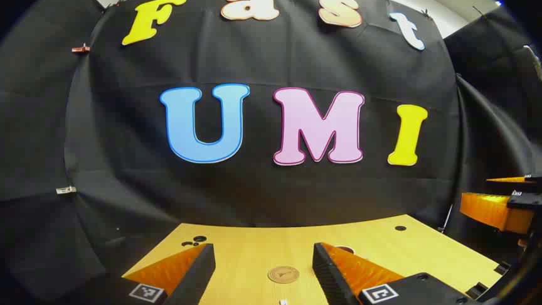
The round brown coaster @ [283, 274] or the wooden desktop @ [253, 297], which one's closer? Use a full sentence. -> Between the wooden desktop @ [253, 297] and the round brown coaster @ [283, 274], the one more in the foreground is the wooden desktop.
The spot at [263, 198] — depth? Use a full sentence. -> The camera sees the spot at [263, 198] at a depth of 0.778 metres.
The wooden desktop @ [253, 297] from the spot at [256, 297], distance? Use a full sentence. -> The real-world distance between the wooden desktop @ [253, 297] and the spot at [256, 297] is approximately 0.006 metres.
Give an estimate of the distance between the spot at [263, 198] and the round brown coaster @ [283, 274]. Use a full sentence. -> Measured in 3D, the distance from the spot at [263, 198] to the round brown coaster @ [283, 274] is 0.360 metres.
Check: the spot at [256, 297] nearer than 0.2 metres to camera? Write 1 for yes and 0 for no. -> 0
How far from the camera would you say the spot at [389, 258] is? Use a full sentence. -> The spot at [389, 258] appears at a camera distance of 0.474 metres.
